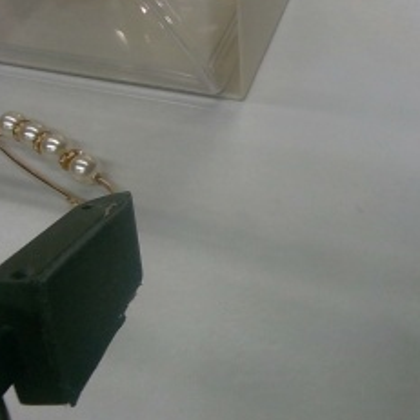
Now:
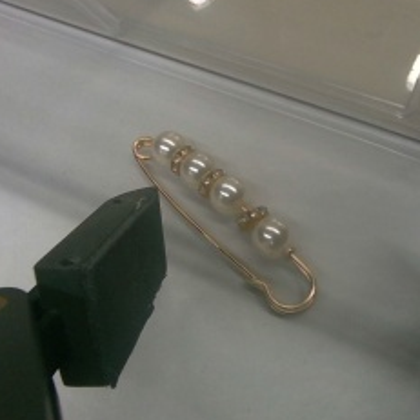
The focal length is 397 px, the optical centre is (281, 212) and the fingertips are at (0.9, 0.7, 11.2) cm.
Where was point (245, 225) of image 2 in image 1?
[64, 164]
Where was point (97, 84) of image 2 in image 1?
out of view
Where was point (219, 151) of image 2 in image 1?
[53, 122]
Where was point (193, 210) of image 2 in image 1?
[32, 163]
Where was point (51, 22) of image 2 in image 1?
out of view
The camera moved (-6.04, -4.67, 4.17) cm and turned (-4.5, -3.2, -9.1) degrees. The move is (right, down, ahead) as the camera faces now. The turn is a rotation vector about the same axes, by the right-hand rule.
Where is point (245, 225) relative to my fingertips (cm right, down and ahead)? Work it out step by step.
In image 1: (64, 164)
Lens distortion: small
Corrected for the turn = (64, 164) rotated by (4.5, 3.2, 9.1) degrees = (101, 102)
Parallax in x = 101 - 245 = -144 px
Pixels from centre = 101 - 281 = -180 px
Depth = (focal length × move right - pixels from centre × move ahead) / parallax = (397 × (-6.04) - (-180) × 4.17) / (-144) = (-2397.88 - (-750.6)) / (-144) = -1647.28 / (-144) = 11.4 cm
Right of the camera = (x - centre x) × depth / focal length = (245 - 281) × 11.4 / 397 = -1.0 cm
Down from the camera = (y - centre y) × depth / focal length = (225 - 212) × 11.4 / 397 = 0.4 cm
From the fingertips = (right, down, depth) - fingertips = (-1.0, 0.4, 11.4) - (0.9, 0.7, 11.2) = (-1.9, -0.3, 0.2) cm
Is that point where the fingertips would close? yes
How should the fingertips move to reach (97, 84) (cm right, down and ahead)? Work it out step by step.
In image 1: out of view, so can't triangulate
Depth ≈ 14.6 cm
Right of the camera = (x - centre x) × depth / focal length = (97 - 281) × 14.6 / 397 = -6.8 cm
Down from the camera = (y - centre y) × depth / focal length = (84 - 212) × 14.6 / 397 = -4.7 cm
From the fingertips = (right, down, depth) - fingertips = (-6.8, -4.7, 14.6) - (0.9, 0.7, 11.2) = (-7.7, -5.4, 3.4) cm
Is that point where the fingertips would close? no
